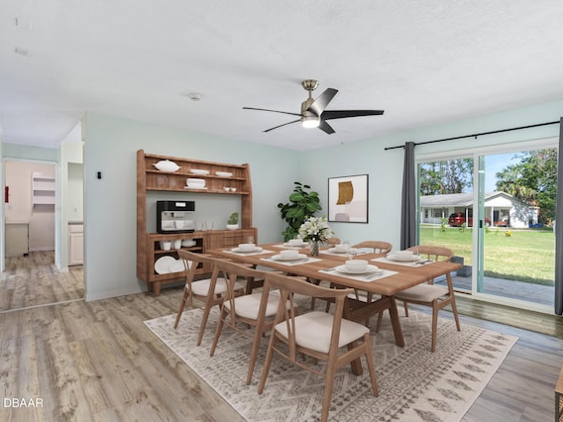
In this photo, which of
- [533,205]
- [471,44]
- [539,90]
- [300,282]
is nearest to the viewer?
[300,282]

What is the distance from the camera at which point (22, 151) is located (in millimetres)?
6144

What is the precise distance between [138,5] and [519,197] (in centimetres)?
465

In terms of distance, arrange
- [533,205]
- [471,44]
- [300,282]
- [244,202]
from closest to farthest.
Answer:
1. [300,282]
2. [471,44]
3. [533,205]
4. [244,202]

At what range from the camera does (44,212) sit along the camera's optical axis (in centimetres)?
858

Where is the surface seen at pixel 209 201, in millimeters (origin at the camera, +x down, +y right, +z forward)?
(-162, -1236, 5386)

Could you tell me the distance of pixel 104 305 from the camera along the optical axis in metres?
3.92

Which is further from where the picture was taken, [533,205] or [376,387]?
[533,205]

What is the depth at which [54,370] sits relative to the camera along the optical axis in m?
2.34

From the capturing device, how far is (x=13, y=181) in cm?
820

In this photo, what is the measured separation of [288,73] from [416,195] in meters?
3.05

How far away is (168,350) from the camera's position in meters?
2.70

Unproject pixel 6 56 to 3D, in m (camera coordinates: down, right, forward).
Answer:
(-1.30, -2.32, 2.64)

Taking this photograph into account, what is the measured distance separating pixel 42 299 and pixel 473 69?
5.65m

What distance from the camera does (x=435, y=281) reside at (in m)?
4.47

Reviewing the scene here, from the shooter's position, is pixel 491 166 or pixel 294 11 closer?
pixel 294 11

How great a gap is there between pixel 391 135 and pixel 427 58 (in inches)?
102

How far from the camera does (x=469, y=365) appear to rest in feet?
7.98

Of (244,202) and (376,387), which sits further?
(244,202)

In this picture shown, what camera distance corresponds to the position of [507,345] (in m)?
2.77

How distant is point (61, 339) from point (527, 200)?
5.47 meters

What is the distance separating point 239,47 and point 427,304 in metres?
2.65

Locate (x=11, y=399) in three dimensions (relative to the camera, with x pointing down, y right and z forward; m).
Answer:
(1.20, -1.72, 1.99)
